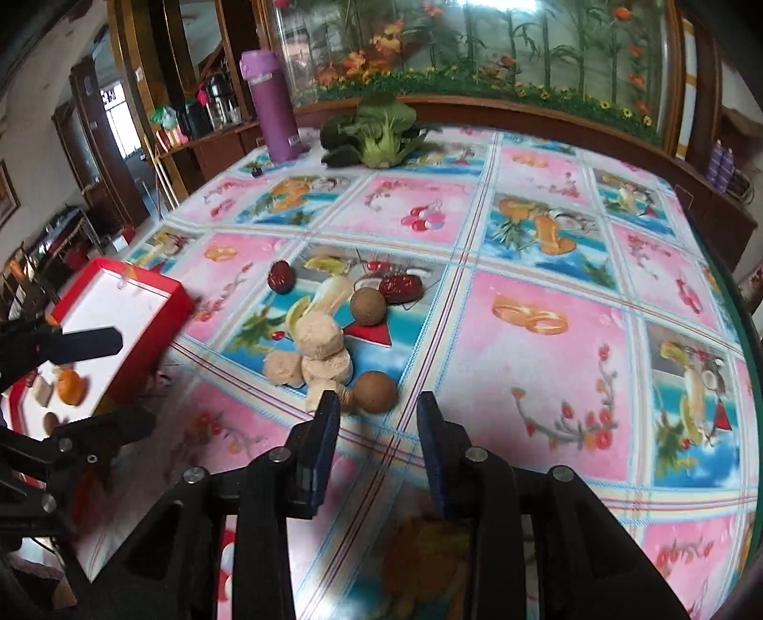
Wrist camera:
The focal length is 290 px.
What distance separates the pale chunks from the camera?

about 146 mm

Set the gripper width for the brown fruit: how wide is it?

about 23 mm

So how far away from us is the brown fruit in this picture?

about 137 mm

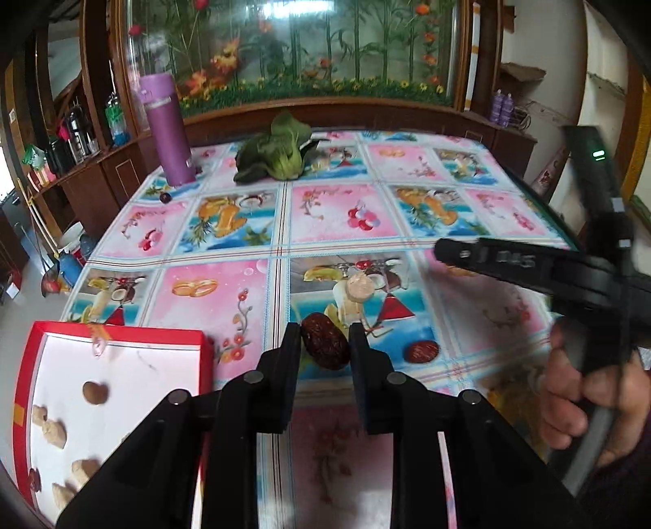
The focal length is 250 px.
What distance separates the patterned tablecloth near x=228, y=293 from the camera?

about 226 mm

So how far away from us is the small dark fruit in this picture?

about 343 mm

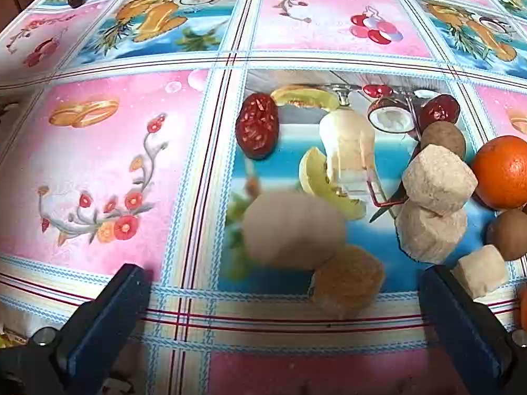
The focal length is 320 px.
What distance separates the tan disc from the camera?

about 98 mm

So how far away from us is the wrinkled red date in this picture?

about 137 mm

